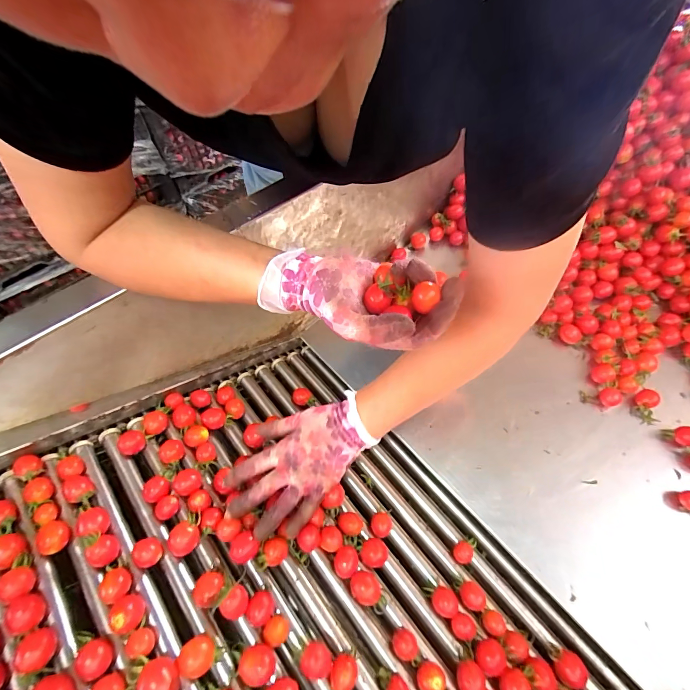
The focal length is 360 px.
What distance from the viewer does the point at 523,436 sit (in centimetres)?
49.0

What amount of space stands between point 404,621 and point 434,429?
0.229 m

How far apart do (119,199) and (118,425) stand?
0.287 m

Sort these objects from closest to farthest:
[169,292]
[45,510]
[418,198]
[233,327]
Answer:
[169,292] < [45,510] < [233,327] < [418,198]

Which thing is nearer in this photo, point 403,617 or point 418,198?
point 403,617

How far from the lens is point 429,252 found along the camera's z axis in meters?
0.681

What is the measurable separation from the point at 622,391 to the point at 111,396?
26.26 inches

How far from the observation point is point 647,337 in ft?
1.667

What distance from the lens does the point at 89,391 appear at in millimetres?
408

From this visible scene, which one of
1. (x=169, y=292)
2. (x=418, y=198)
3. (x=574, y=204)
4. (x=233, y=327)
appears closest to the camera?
(x=574, y=204)

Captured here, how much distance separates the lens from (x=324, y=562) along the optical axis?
402mm

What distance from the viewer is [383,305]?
0.304 meters

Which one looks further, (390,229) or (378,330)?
(390,229)

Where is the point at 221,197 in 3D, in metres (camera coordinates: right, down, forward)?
(-0.442, -0.529, 1.274)

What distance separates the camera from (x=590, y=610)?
1.310 feet

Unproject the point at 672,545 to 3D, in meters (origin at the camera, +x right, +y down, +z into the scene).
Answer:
(0.388, 0.237, 0.421)

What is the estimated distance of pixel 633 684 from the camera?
38.3 centimetres

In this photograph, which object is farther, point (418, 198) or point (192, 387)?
point (418, 198)

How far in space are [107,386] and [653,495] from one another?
2.225 ft

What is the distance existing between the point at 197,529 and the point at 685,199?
78.8cm

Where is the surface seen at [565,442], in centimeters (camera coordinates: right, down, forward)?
(29.8, 13.2, 48.0)

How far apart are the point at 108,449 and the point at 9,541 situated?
0.390 feet

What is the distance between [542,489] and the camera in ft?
1.514
